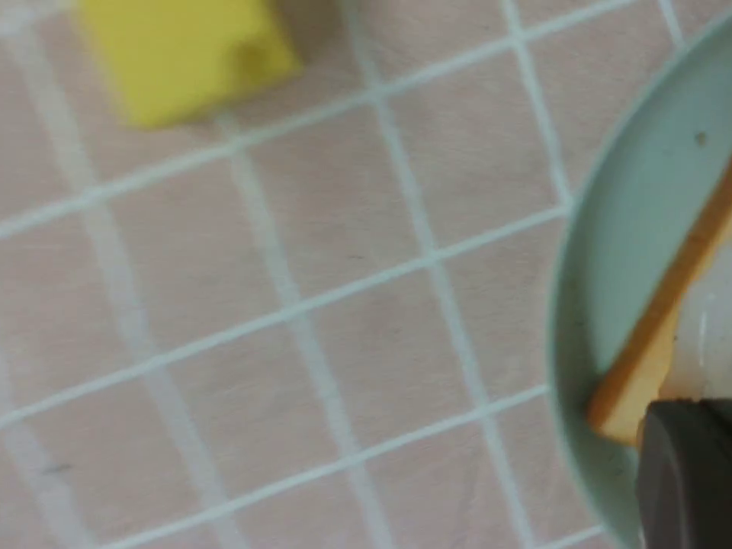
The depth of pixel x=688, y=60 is 192 mm.
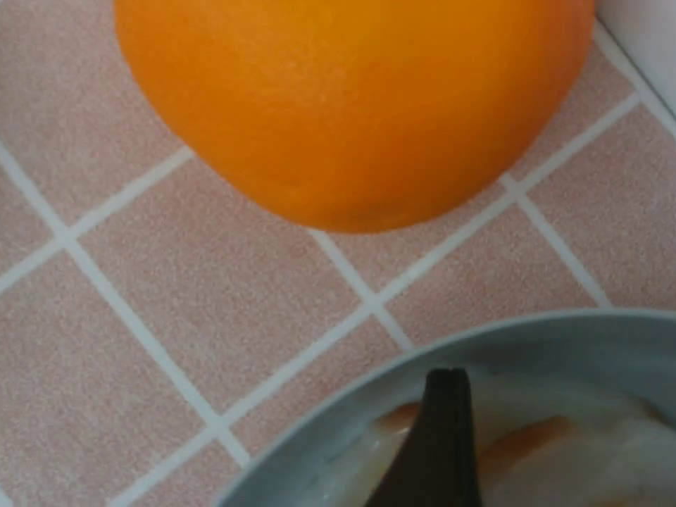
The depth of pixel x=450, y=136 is 92 mm.
